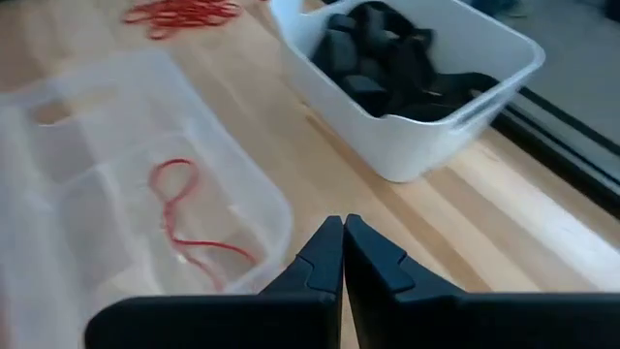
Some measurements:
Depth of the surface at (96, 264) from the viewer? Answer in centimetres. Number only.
22.0
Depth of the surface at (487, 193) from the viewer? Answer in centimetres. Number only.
25.6
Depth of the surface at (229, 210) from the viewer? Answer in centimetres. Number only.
24.5
